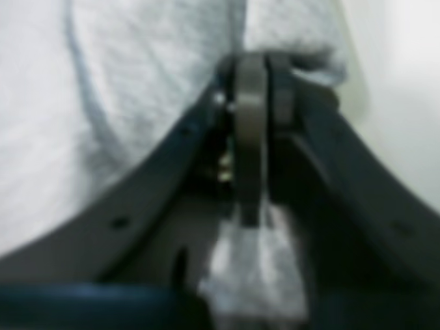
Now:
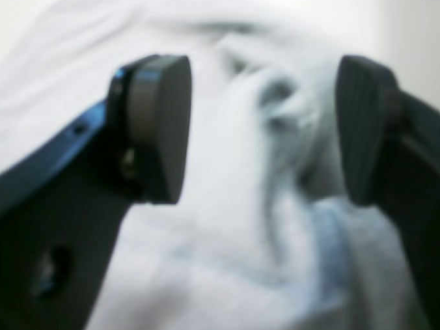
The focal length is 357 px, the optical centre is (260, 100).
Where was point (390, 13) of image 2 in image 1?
out of view
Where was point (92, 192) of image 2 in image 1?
on the gripper
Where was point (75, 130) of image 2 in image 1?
on the gripper
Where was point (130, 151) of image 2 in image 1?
on the gripper
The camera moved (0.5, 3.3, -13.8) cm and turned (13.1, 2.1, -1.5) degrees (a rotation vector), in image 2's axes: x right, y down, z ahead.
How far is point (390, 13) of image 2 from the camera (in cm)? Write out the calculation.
Match in image 1: out of view, so can't triangulate
Estimated depth ≈ 26.3 cm
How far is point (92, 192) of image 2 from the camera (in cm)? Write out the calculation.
Match in image 1: it moves with the camera, so can't triangulate
Estimated depth ≈ 7.4 cm
